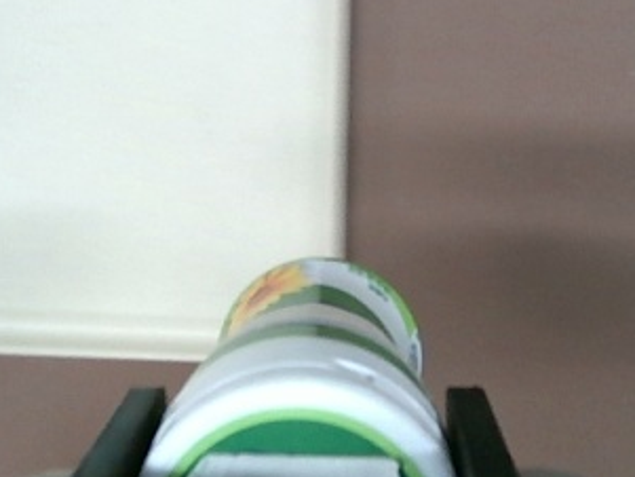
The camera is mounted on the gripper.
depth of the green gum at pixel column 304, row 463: 5.3 in
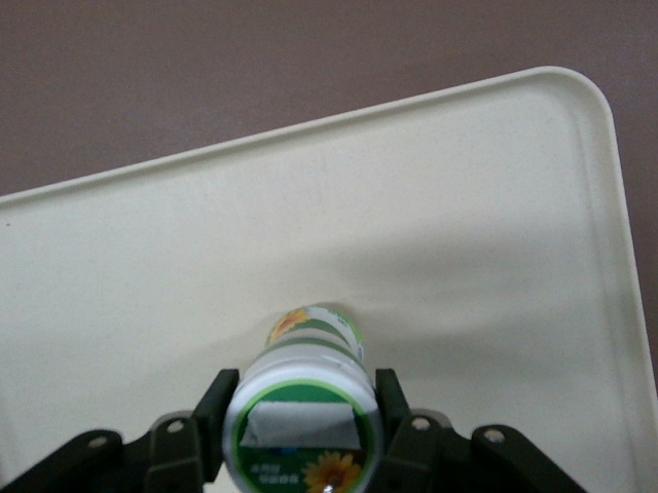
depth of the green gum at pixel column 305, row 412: 5.0 in
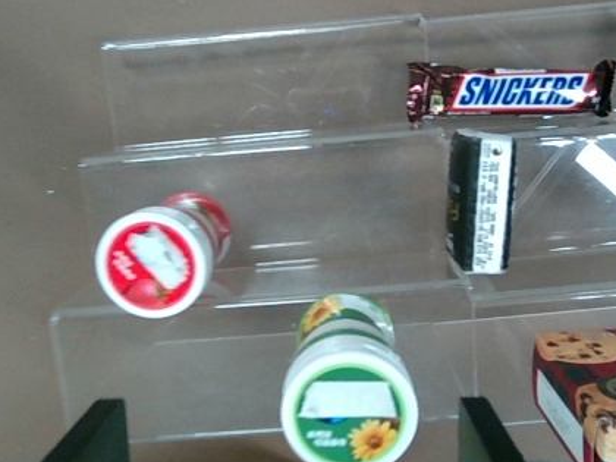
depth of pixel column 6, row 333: 18.8 in
